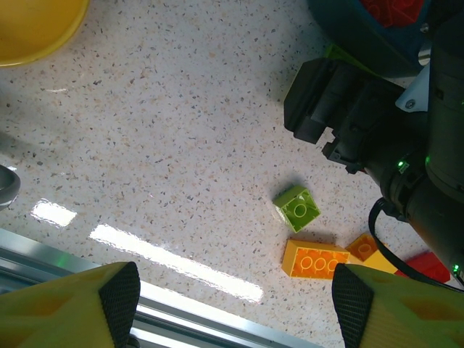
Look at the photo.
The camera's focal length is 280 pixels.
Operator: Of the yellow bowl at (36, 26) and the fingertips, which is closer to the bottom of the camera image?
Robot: the fingertips
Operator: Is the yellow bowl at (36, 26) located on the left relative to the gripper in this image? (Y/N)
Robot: Y
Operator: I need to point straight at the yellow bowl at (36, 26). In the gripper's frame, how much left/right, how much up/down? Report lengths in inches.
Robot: 5.6 left, 3.0 up
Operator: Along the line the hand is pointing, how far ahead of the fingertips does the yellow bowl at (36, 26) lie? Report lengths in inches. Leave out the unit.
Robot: 6.1
